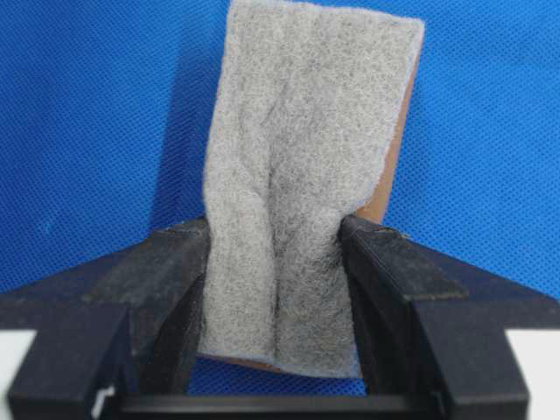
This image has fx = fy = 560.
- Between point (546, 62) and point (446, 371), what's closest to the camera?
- Point (446, 371) is in front.
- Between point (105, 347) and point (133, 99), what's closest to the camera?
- Point (105, 347) is in front.
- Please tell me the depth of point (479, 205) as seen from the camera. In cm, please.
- Point (479, 205) sits about 17.5 centimetres away.
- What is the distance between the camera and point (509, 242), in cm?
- That's 17.1 centimetres.
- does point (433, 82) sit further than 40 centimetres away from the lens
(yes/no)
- No
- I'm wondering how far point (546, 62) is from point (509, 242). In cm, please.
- The distance is about 5.9 centimetres.
